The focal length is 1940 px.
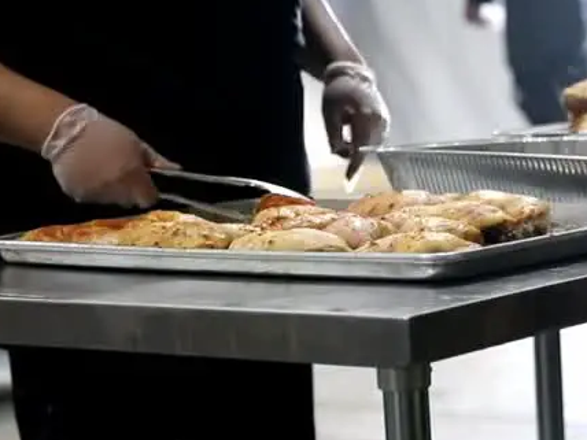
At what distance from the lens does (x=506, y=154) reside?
2202mm

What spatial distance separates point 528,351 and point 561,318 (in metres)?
5.79

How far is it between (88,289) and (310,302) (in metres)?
0.28

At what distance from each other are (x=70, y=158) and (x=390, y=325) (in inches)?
23.2

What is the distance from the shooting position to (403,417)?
1.62 meters

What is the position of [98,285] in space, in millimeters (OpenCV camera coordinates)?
(-188, 63, 1871)

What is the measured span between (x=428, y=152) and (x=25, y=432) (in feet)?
1.90

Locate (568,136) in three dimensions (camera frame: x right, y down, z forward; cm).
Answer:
(36, -11, 255)

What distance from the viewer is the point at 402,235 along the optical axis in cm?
181

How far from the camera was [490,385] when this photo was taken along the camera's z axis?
6.82 metres

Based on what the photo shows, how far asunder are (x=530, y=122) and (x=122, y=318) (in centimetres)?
768

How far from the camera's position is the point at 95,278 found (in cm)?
193

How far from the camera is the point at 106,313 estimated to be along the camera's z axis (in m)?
1.73

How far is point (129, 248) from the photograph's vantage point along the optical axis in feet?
6.29

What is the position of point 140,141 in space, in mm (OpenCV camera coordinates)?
(-161, -82, 2062)

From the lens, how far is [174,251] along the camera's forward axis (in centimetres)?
188

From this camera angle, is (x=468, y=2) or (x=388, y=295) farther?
(x=468, y=2)

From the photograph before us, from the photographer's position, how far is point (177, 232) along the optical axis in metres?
1.94

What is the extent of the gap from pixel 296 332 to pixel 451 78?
900 centimetres
